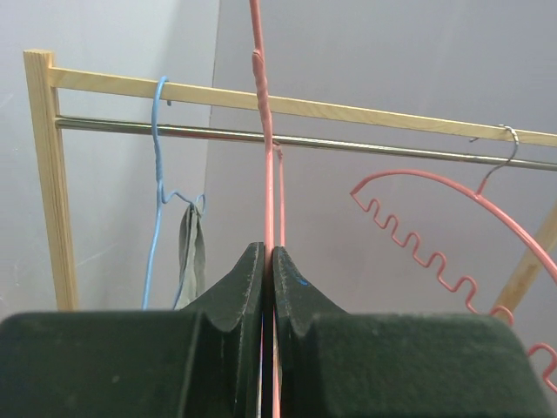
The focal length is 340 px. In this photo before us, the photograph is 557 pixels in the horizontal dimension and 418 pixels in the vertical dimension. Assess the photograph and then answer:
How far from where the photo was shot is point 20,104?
32.9 cm

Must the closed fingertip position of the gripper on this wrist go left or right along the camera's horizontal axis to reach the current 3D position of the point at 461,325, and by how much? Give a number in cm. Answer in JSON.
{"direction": "right", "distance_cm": 2.0}

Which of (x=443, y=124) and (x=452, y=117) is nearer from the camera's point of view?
(x=443, y=124)

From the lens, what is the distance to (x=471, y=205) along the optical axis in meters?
0.609

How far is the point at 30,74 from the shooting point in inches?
8.50

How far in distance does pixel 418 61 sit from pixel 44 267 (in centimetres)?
62.1

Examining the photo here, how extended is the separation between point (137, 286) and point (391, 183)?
1.657 feet

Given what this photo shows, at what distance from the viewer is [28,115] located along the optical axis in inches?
13.32

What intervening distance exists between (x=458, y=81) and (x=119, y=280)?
64.4 cm

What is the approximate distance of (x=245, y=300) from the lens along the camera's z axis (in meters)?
0.086

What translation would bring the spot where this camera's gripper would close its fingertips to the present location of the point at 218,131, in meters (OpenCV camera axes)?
(-0.041, -0.082, 0.122)

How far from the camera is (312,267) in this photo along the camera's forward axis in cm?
75.0

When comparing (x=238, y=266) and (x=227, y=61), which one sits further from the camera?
(x=227, y=61)

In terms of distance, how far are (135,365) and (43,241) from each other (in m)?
0.447

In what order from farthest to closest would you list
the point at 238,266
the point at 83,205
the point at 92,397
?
the point at 83,205 > the point at 238,266 > the point at 92,397

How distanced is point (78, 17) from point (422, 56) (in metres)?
0.493

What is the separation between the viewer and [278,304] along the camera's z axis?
8.1cm

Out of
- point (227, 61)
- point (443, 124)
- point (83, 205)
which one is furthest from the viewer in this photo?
point (227, 61)

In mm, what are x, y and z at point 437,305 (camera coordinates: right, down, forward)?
(340, 190, 695)

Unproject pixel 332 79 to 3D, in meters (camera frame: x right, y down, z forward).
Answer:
(0.108, -0.234, 0.601)

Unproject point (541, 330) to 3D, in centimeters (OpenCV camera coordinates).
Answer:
(51.5, 22.5, 64.3)

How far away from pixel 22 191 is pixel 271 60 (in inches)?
17.65

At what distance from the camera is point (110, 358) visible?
3.1cm

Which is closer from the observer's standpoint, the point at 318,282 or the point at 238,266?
the point at 238,266

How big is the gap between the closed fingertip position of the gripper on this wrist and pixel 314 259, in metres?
0.606

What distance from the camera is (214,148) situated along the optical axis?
717 millimetres

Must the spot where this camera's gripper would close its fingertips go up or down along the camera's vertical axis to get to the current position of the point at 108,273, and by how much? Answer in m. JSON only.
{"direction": "down", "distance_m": 0.078}
